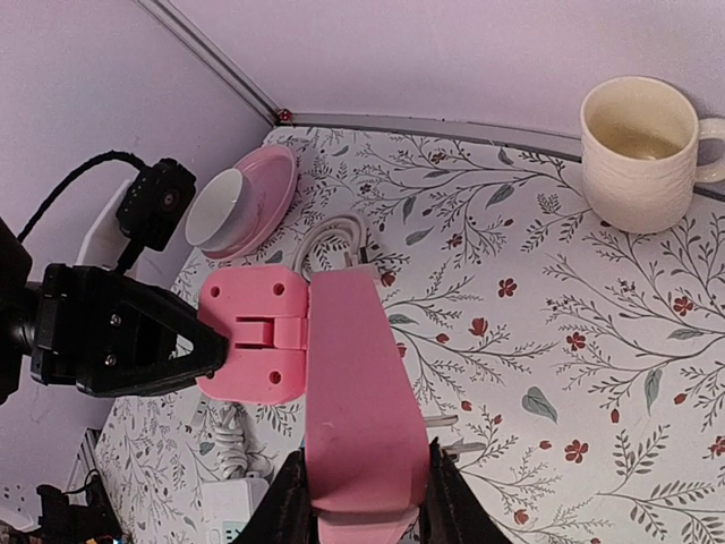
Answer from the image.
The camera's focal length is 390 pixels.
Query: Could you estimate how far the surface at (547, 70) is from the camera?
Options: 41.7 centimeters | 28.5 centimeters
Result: 28.5 centimeters
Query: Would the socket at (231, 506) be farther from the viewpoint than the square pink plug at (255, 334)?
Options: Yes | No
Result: Yes
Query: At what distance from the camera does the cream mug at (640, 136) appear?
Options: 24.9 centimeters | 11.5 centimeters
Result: 24.9 centimeters
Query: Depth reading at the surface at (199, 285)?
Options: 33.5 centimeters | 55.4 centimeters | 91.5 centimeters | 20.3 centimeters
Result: 55.4 centimeters
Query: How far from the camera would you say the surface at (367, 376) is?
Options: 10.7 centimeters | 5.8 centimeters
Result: 10.7 centimeters
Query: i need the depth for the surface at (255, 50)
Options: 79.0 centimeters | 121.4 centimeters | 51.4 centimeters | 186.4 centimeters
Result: 51.4 centimeters
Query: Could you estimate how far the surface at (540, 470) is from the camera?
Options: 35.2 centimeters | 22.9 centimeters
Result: 22.9 centimeters
